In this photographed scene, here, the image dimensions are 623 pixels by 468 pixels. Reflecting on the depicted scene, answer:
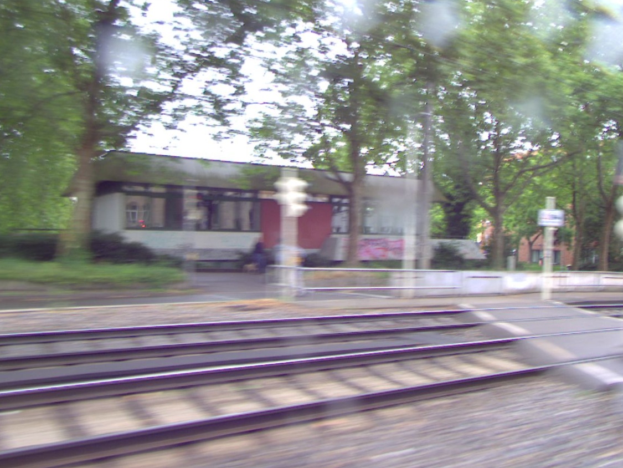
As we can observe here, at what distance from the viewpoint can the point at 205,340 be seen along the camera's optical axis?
6984mm

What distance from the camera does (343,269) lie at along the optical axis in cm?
2108

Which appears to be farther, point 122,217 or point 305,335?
point 122,217

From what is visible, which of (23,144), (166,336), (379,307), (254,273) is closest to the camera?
(166,336)

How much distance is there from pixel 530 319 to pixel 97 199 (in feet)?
78.3

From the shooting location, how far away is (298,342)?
7.81m

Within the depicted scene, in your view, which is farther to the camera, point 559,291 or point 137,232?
point 137,232

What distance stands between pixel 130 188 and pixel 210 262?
5.39m

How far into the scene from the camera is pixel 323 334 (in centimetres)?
807

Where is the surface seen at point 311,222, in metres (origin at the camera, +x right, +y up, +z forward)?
(-0.01, 0.61, 31.15)

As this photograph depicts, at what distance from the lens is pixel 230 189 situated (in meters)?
28.6

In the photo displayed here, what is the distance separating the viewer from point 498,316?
1094cm

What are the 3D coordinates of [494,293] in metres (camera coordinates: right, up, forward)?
(5.46, -1.71, 16.44)

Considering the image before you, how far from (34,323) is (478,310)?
29.4ft

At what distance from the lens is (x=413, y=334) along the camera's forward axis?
8.42m

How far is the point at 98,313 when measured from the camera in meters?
9.25

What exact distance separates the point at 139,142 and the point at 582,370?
20605 millimetres

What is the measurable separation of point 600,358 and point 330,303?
5.97 meters

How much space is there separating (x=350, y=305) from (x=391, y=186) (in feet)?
73.9

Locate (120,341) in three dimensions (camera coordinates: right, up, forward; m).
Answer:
(-2.61, -1.41, 7.28)

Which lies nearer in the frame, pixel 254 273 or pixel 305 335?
pixel 305 335

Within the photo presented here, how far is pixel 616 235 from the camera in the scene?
45.5m

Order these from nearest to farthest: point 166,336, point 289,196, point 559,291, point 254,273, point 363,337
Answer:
point 166,336, point 363,337, point 289,196, point 559,291, point 254,273
